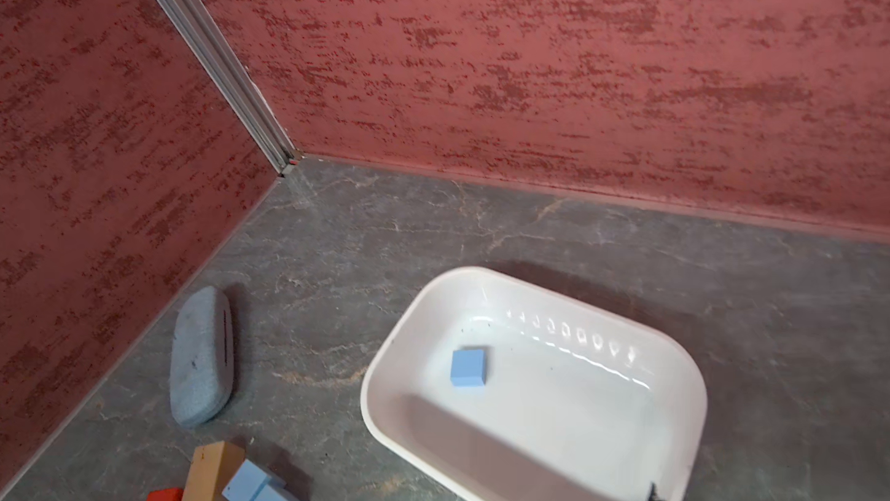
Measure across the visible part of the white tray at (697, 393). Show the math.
Actual size: about 24.6 cm
Edges: (405, 312), (684, 495)
Size in the image = sqrt((684 - 405)^2 + (495 - 312)^2) = 334 px
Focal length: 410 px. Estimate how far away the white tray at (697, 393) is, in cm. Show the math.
Depth = focal length * actual size / size in the image = 410 * 24.6 / 334 = 30.2 cm
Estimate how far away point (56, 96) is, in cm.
45.8
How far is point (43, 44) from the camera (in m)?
0.440
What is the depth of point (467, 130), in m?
0.517
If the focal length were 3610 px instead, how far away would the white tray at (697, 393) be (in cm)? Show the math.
Depth = focal length * actual size / size in the image = 3610 * 24.6 / 334 = 265.9 cm
